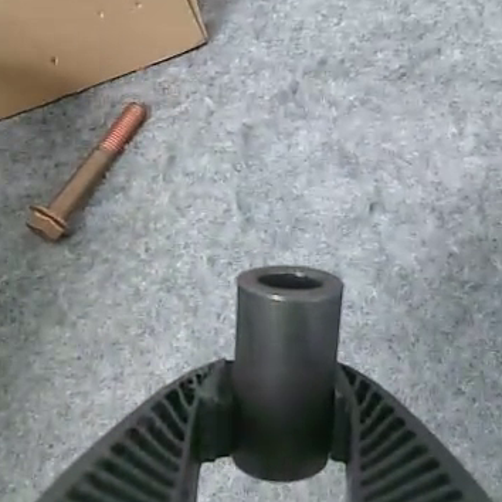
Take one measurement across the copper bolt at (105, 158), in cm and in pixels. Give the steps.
Physical span ≈ 7.4 cm
Opposite edges: (37, 232), (147, 115)
Span in pixels = sqrt((147 - 37)^2 + (232 - 115)^2) = 161 px
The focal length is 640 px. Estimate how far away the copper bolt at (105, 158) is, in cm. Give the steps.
Depth = focal length * physical span / span in pixels = 640 * 7.4 / 161 = 29.4 cm
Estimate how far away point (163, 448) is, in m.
0.10
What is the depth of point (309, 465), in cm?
12.3
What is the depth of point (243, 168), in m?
0.29
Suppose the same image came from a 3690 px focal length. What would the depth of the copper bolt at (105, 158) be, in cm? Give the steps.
Depth = focal length * physical span / span in pixels = 3690 * 7.4 / 161 = 169.6 cm
